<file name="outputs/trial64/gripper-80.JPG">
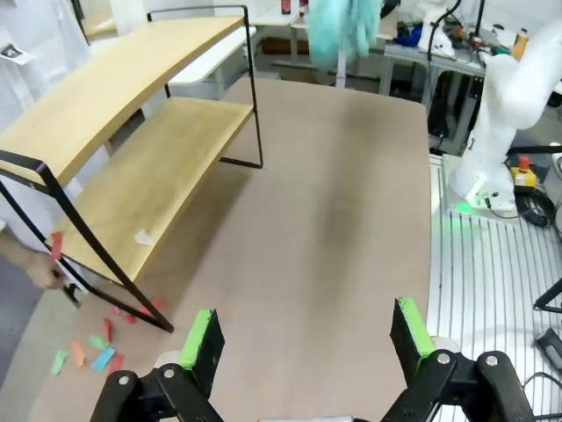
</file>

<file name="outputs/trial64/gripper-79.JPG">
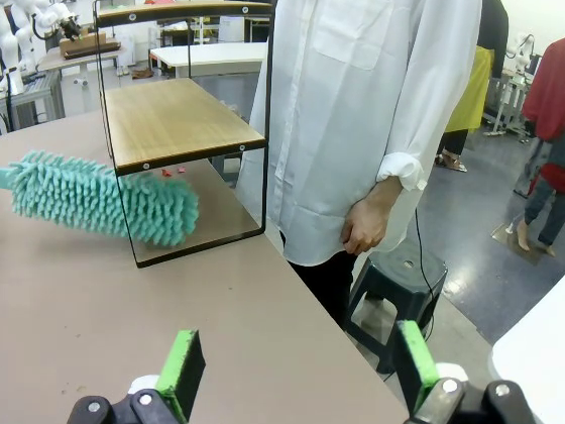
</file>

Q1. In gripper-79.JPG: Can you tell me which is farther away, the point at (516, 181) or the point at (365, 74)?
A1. the point at (516, 181)

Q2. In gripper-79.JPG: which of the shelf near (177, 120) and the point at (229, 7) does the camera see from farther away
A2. the shelf near (177, 120)

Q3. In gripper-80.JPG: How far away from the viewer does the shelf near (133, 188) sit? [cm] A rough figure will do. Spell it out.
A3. forty-six centimetres

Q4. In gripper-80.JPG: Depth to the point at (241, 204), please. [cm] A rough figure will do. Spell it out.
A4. sixty-five centimetres

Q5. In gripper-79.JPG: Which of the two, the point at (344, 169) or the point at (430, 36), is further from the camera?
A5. the point at (344, 169)

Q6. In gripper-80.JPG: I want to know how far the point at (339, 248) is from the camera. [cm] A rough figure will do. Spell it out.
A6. fifty-seven centimetres

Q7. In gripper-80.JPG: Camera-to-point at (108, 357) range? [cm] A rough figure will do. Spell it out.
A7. forty-four centimetres

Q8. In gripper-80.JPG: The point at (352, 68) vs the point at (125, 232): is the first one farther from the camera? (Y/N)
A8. Y

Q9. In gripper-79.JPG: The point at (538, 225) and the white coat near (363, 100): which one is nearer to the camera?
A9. the white coat near (363, 100)

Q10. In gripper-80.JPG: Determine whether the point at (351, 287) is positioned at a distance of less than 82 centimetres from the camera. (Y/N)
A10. Y

